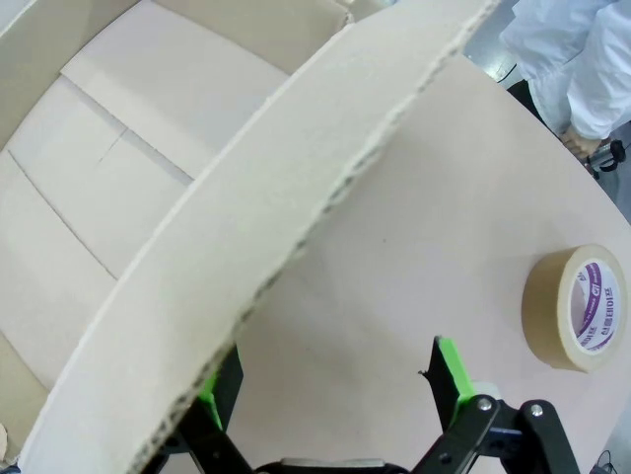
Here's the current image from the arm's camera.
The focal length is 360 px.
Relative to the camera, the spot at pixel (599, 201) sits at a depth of 30.5 centimetres.
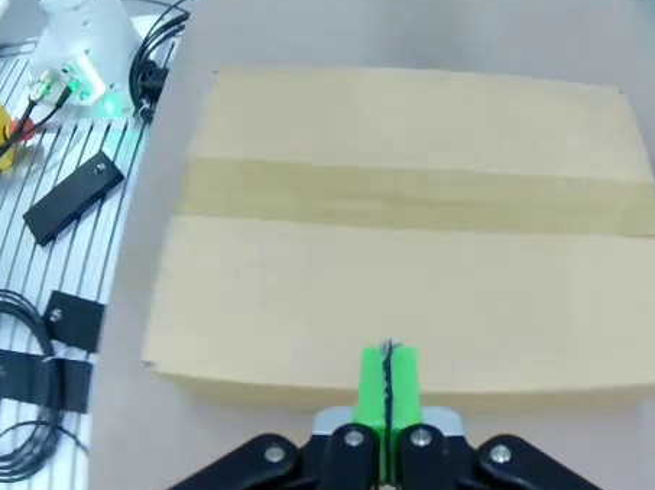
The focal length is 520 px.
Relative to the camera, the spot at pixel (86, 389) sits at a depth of 52.7 centimetres.
